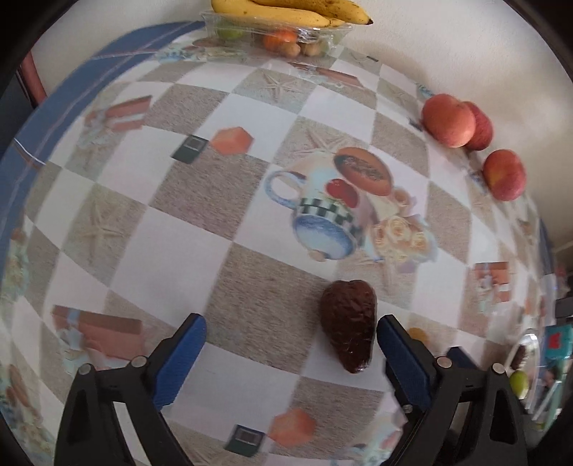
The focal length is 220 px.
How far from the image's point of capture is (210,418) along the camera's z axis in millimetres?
100

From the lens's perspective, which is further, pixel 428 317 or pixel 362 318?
pixel 428 317

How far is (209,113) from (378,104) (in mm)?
181

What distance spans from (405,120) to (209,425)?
33.5cm

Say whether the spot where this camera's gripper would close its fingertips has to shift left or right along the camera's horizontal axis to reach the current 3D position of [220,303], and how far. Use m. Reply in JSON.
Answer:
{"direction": "left", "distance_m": 0.040}

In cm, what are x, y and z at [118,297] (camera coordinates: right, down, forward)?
(-11.0, 2.9, 10.7)

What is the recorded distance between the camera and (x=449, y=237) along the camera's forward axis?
165mm

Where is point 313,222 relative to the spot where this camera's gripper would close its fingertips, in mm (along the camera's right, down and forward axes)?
(16, -54, 13)

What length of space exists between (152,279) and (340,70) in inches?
12.22

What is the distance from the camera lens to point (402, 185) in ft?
0.545

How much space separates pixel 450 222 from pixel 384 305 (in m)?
0.113

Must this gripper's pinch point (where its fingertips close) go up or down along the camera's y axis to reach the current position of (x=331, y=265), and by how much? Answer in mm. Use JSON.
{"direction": "up", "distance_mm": 26}

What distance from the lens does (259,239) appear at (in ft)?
0.441

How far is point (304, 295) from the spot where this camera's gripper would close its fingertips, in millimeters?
13

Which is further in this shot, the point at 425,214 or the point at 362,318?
the point at 425,214

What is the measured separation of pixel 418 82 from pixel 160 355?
1.555ft

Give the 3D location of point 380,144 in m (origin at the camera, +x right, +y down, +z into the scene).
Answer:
(0.083, -0.099, 0.173)

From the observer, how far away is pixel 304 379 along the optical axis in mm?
118

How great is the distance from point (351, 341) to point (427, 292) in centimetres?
8.9

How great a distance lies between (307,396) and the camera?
0.115 metres

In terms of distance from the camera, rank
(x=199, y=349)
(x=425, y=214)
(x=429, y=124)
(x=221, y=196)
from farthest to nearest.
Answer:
(x=429, y=124)
(x=425, y=214)
(x=221, y=196)
(x=199, y=349)

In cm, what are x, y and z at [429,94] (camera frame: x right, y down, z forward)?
(24.2, -27.4, 24.8)

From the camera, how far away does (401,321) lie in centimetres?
14.0

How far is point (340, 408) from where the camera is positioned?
4.59 inches

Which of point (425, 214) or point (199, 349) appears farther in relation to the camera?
point (425, 214)

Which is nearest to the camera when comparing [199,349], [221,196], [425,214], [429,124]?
[199,349]

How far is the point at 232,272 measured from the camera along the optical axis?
127 millimetres
